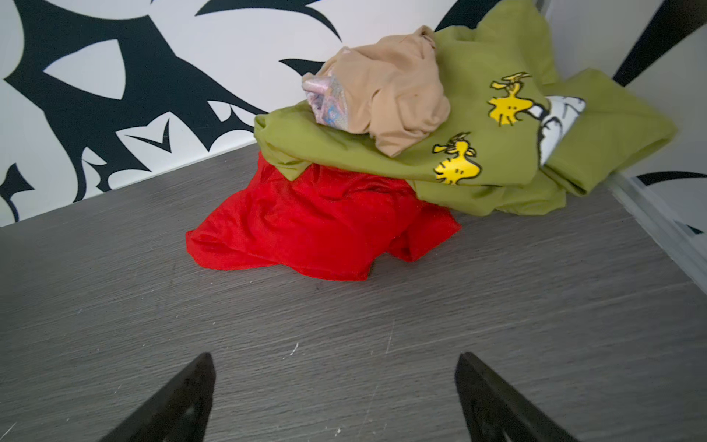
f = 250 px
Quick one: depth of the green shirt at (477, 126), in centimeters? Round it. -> About 20cm.
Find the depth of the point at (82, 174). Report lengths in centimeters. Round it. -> About 46cm.
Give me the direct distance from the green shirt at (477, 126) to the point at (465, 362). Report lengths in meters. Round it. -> About 0.17m.
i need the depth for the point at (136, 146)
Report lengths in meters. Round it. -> About 0.44m.
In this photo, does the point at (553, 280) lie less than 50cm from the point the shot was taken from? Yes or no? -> Yes.
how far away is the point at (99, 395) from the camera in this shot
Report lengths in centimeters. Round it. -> About 27cm.
